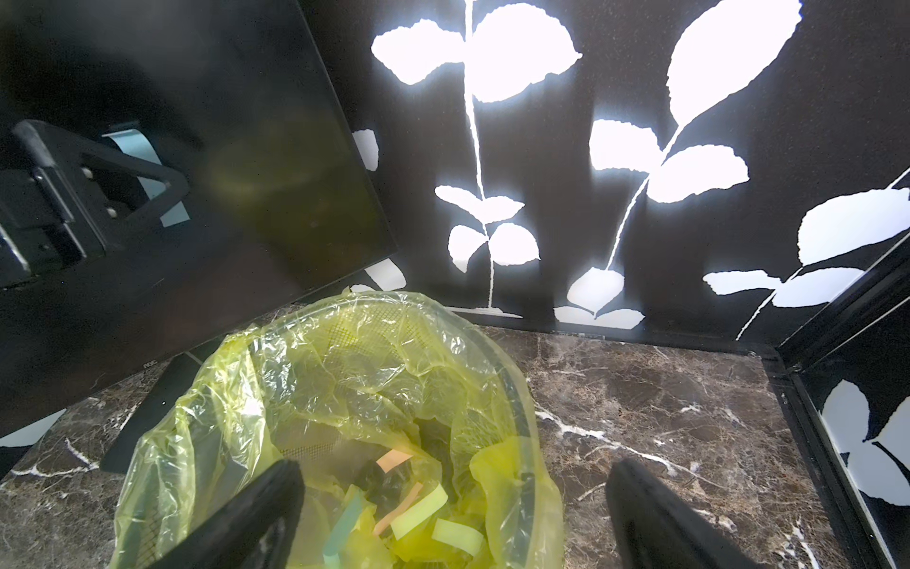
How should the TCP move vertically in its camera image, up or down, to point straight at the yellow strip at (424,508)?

Go down.

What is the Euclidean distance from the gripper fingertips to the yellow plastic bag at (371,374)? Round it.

Something like 24 cm.

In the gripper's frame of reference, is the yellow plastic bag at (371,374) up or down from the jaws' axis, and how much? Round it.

Shift 12 cm down.

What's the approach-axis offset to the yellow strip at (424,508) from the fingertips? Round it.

16 cm forward.

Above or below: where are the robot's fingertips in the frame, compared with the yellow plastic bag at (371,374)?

In the frame, the robot's fingertips are below the yellow plastic bag at (371,374).

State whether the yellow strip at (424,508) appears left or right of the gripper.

Left.

